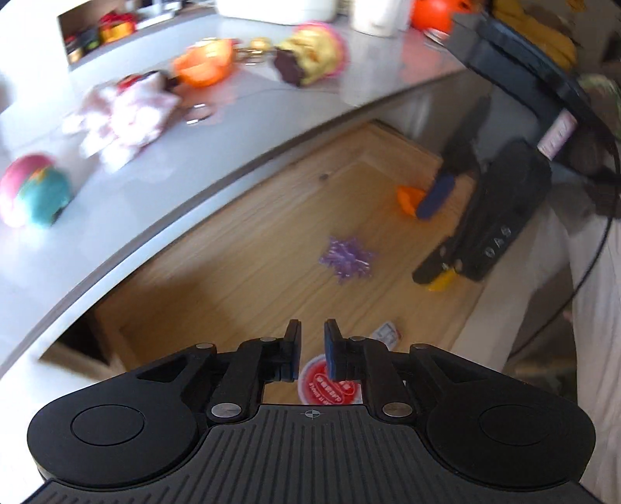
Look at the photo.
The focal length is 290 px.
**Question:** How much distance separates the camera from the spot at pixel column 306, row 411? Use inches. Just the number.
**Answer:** 2.4

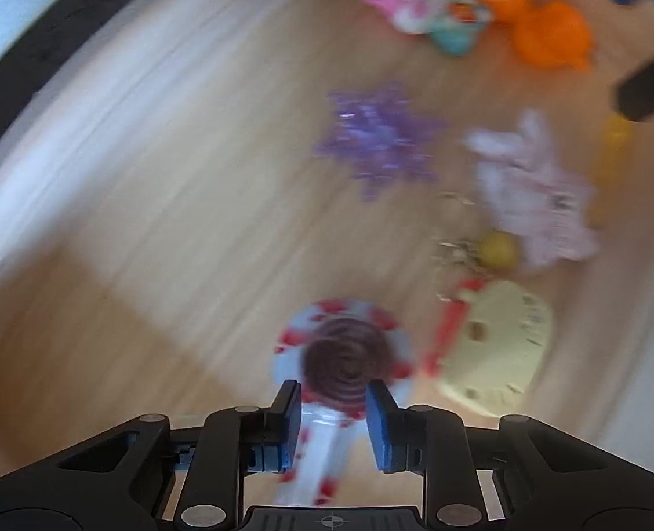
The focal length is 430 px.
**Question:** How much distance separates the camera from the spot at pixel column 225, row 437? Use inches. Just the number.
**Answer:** 3.3

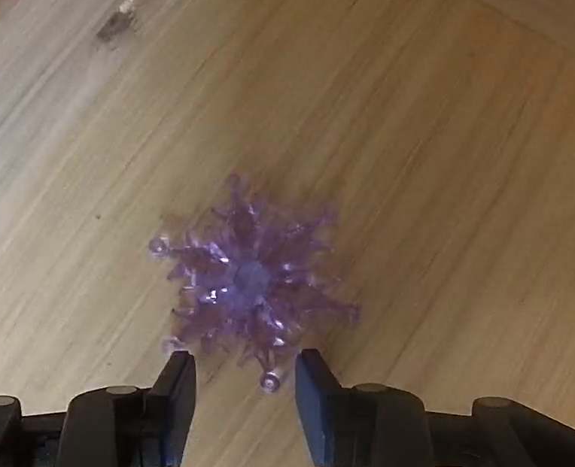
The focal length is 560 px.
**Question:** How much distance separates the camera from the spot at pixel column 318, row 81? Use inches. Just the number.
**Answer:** 7.1

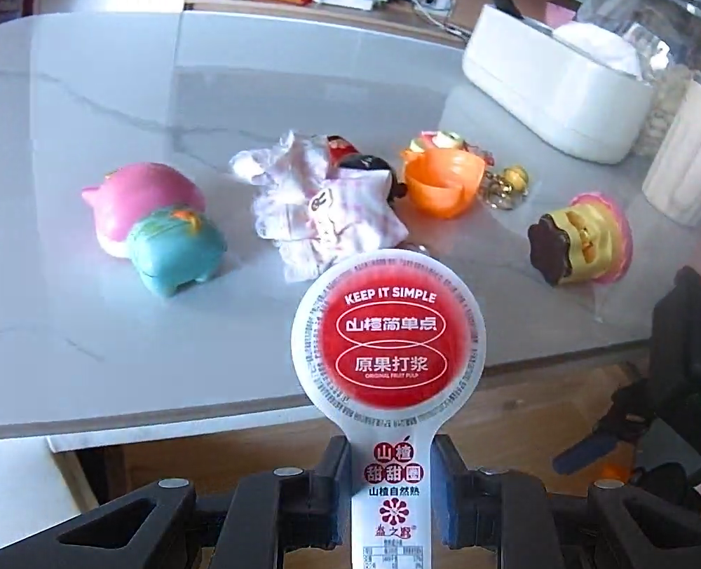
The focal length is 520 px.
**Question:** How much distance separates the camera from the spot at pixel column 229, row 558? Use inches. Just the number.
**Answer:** 2.7

